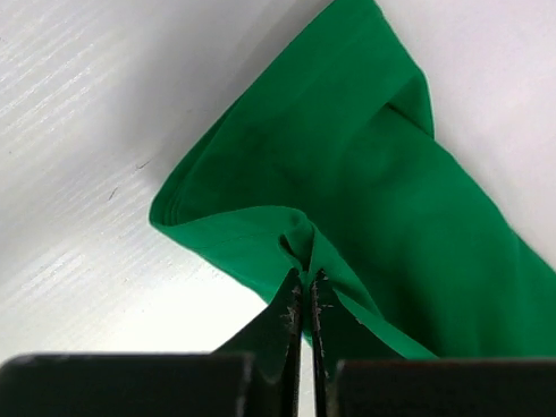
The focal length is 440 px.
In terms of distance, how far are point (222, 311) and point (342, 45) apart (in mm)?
156

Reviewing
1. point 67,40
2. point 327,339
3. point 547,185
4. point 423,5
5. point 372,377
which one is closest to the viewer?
point 372,377

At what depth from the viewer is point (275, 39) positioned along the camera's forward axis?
8.64 inches

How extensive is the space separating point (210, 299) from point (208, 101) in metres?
0.108

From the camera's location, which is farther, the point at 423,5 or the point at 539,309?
the point at 539,309

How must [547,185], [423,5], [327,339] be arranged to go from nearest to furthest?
[327,339] < [423,5] < [547,185]

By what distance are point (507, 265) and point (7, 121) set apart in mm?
288

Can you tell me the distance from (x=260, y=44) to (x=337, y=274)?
0.401 feet

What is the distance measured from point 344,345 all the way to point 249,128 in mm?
152

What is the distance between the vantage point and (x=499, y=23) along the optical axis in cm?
24.1

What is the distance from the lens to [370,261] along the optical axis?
252mm

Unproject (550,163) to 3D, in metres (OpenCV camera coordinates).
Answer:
(0.176, -0.029, 0.274)

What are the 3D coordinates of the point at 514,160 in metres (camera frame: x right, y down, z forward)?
(0.148, -0.031, 0.267)

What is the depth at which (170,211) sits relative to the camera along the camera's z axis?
221 millimetres

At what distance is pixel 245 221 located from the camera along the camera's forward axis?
0.197m

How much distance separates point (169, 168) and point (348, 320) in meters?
0.153

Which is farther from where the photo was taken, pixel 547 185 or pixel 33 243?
pixel 547 185

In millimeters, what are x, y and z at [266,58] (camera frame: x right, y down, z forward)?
(-6, -74, 221)

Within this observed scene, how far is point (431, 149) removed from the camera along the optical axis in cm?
24.2

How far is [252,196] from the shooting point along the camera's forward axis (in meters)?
0.226

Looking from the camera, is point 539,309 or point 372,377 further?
point 539,309

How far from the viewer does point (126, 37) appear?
207 mm

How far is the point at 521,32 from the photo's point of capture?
245 millimetres
